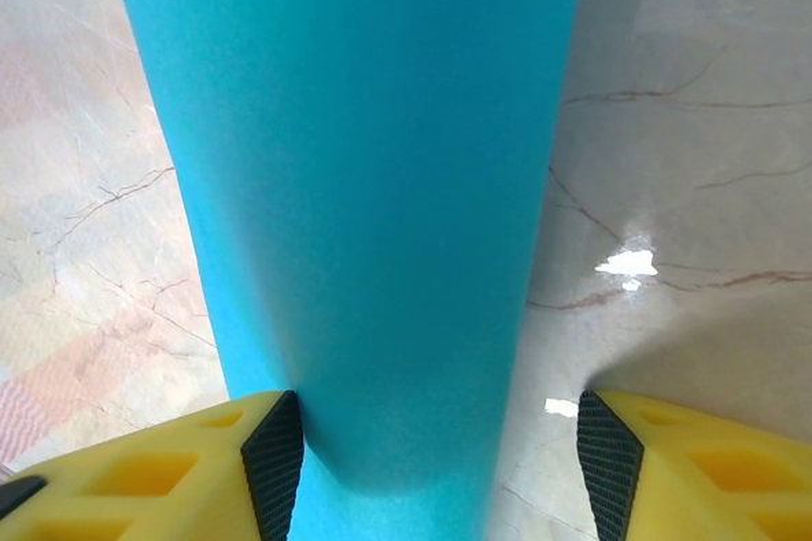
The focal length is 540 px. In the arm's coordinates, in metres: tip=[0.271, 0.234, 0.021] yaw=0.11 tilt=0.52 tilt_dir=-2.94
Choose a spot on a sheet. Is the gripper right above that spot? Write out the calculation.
Sheet: at (358, 158)
Spot straight below the gripper: (448, 406)
Gap right in the picture ≈ -0.012 m
Gap up in the picture ≈ 0.047 m
Picture right, in the arm's axes = (cos(yaw), sin(yaw)) = (cos(0.11), sin(0.11)) = (0.994, 0.110)
Picture up, in the arm's axes = (-sin(yaw), cos(yaw)) = (-0.110, 0.994)
Move = gap right * picture right + gap up * picture up = -0.012 * (0.994, 0.110) + 0.047 * (-0.110, 0.994) = (-0.017, 0.045) m
Target = tip + move = (0.271, 0.234) + (-0.017, 0.045) = (0.254, 0.279) m
Distance to move = sqrt((-0.017)^2 + 0.045^2) = 0.048 m
Lined up (within 0.02 m)? 0.048 >= 0.02, so no
